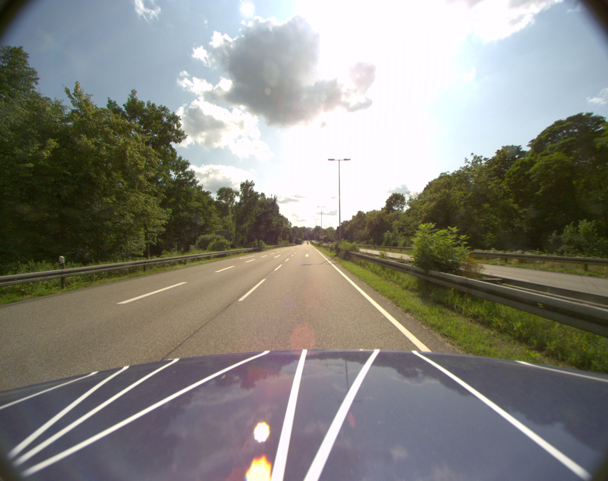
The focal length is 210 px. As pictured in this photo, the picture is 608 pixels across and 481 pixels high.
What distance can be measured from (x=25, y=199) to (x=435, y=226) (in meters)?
33.9

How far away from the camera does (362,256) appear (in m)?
13.7

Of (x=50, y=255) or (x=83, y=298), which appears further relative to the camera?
(x=50, y=255)

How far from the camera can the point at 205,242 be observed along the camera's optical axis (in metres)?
30.7

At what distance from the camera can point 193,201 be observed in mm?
41643

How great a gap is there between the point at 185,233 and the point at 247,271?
125ft

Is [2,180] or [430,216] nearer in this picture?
[2,180]

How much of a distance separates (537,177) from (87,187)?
40.1 metres

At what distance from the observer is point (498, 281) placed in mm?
8824

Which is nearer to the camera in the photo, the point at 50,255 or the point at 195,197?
the point at 50,255

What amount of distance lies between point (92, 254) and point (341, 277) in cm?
1429

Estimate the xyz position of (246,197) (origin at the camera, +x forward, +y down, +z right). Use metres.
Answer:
(42.46, -8.93, -11.73)

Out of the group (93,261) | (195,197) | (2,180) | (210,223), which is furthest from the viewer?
(210,223)

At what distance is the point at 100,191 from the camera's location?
10.9 metres

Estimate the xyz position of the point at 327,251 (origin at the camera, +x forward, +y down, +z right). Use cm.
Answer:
(3018, 124, 317)

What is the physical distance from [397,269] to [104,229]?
52.9 ft

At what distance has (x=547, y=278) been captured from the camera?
9898 mm

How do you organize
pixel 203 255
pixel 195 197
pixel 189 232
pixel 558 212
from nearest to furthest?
pixel 203 255
pixel 558 212
pixel 195 197
pixel 189 232

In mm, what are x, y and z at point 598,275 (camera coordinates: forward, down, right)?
(9648, 1471, 13270)

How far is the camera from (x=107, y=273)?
9692 millimetres

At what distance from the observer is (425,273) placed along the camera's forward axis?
5516 millimetres

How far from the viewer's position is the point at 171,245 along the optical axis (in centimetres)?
3420

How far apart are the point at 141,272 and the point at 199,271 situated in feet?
10.4
